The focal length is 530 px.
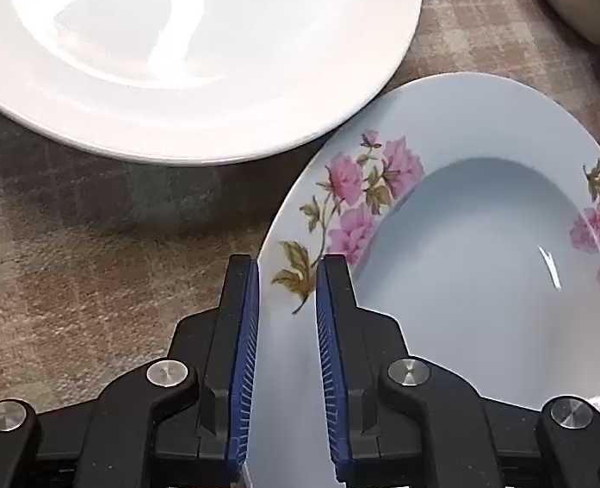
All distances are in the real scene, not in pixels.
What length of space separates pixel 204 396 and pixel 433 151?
0.119 m

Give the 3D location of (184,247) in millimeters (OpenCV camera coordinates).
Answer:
(-34, 1, 154)

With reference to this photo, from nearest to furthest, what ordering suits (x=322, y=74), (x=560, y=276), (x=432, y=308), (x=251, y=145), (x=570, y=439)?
(x=570, y=439)
(x=251, y=145)
(x=322, y=74)
(x=432, y=308)
(x=560, y=276)

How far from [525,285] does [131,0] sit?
0.609ft

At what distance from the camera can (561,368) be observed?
0.209 meters

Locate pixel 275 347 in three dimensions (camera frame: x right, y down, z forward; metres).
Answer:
(-0.006, 0.027, 0.137)

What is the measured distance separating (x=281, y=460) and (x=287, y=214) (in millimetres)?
67

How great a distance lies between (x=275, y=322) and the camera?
0.451ft

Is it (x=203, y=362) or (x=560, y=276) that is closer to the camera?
(x=203, y=362)

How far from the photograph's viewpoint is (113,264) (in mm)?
145

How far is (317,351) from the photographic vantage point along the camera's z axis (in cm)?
14.4

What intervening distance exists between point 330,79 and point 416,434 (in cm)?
10.8

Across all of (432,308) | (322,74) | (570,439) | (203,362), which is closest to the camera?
(570,439)

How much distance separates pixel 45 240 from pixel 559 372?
0.205 meters

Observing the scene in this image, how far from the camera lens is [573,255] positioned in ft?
0.689

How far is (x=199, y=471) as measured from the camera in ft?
0.237

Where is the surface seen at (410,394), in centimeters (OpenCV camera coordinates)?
(1.7, 2.3, 7.8)

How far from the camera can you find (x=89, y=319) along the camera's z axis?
0.141 metres

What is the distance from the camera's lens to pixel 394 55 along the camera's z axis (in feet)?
0.503

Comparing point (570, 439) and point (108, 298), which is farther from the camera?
point (108, 298)

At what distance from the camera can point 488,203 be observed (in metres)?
0.194

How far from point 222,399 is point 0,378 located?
0.087m

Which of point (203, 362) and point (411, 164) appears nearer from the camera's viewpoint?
point (203, 362)
